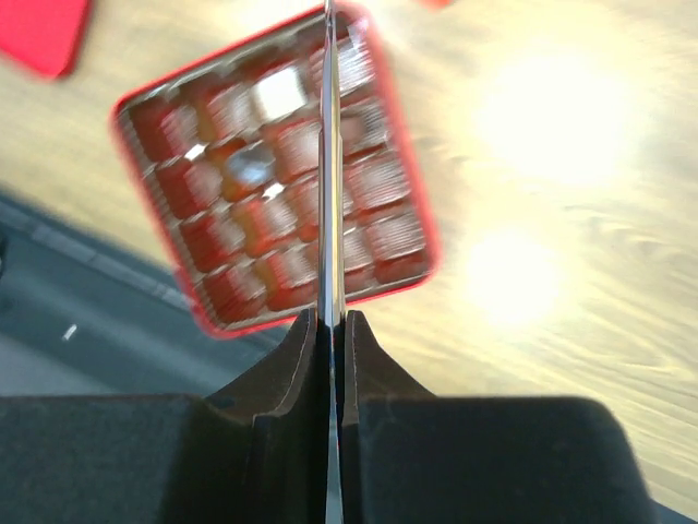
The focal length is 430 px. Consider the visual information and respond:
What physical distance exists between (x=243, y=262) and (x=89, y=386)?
0.799ft

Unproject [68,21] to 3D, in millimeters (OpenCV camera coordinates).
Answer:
(-216, -184, 321)

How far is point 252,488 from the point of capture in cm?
5.6

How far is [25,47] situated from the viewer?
334mm

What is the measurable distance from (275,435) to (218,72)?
0.277m

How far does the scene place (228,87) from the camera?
0.292 meters

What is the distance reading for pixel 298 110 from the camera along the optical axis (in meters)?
0.301

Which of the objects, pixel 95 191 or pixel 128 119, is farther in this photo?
pixel 95 191

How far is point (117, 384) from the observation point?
43.1cm

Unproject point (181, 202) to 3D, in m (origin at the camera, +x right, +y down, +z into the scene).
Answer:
(-0.125, -0.045, 0.313)

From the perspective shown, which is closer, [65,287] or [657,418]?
[657,418]

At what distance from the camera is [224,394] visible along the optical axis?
3.15 inches

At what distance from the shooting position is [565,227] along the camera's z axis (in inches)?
12.47

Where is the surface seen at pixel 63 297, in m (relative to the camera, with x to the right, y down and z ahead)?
(-0.278, 0.032, 0.409)

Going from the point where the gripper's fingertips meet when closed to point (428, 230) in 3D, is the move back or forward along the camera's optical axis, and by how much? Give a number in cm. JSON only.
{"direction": "forward", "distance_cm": 16.4}

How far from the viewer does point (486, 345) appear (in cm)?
35.6

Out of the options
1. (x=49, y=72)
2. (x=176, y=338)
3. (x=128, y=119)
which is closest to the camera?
(x=128, y=119)

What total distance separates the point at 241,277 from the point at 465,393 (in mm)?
216

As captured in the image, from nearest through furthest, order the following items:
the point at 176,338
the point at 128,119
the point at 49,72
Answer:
the point at 128,119 < the point at 49,72 < the point at 176,338

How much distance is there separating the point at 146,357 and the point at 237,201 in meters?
0.198

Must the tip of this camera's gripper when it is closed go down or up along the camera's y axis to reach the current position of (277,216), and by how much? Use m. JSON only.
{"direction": "up", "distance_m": 0.057}

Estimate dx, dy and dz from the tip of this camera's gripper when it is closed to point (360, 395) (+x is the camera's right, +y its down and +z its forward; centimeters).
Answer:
(0.8, 0.4, -7.2)

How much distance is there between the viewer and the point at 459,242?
13.12 inches

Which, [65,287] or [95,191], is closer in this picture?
[95,191]

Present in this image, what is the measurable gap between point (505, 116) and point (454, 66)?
0.164 feet

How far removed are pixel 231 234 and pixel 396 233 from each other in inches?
5.04

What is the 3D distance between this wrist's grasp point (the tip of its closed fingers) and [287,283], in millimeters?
215
